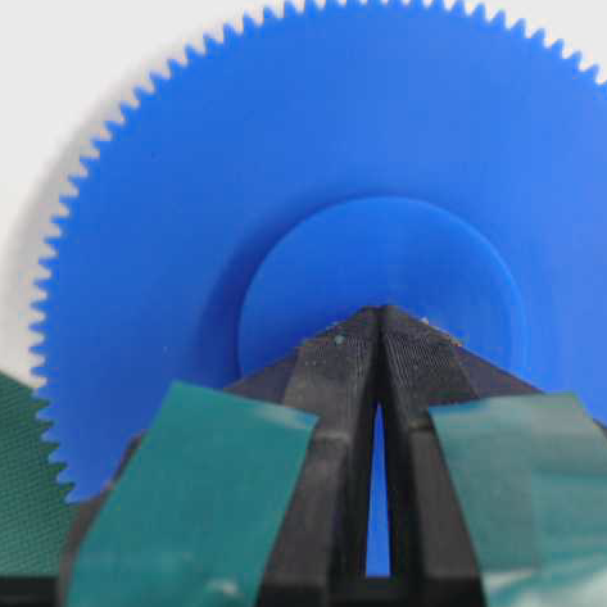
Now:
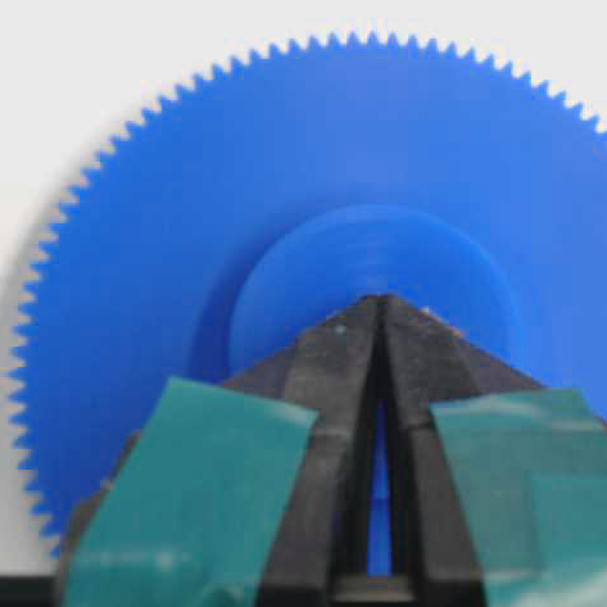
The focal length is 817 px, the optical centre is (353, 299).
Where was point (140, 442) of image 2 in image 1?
on the gripper
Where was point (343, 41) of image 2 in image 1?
out of view
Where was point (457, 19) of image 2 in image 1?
out of view
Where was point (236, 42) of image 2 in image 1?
out of view
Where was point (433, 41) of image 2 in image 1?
out of view
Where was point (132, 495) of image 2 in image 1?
on the gripper
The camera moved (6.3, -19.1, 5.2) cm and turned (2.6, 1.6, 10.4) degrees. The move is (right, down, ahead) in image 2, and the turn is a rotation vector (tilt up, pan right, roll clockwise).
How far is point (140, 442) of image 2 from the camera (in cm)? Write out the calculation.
Match in image 1: it moves with the camera, so can't triangulate
Depth by eye ≈ 8.0 cm
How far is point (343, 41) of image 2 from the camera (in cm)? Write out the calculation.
Match in image 1: out of view, so can't triangulate
Depth by eye ≈ 15.7 cm
